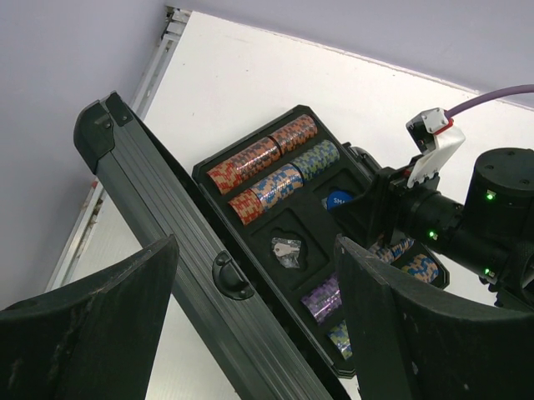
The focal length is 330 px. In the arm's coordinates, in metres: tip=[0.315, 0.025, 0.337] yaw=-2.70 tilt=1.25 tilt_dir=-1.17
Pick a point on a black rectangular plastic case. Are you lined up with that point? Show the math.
Black rectangular plastic case: pixel (239, 299)
Where the gripper would land, going straight down: (245, 268)
Gap right in the image: about -0.002 m
Gap up in the image: about -0.018 m
Image right, in the arm's axes = (cos(yaw), sin(yaw)) = (cos(-2.70), sin(-2.70)) = (-0.904, -0.427)
Image up, in the arm's axes = (-sin(yaw), cos(yaw)) = (0.427, -0.904)
Move = gap right * image right + gap up * image up = -0.002 * (-0.904, -0.427) + (-0.018) * (0.427, -0.904) = (-0.006, 0.017) m
New position = tip + move = (0.315, 0.025) + (-0.006, 0.017) = (0.309, 0.042) m
Distance to move = sqrt((-0.006)^2 + 0.017^2) = 0.018 m
Lined up (within 0.02 m)? 0.018 < 0.02, so yes
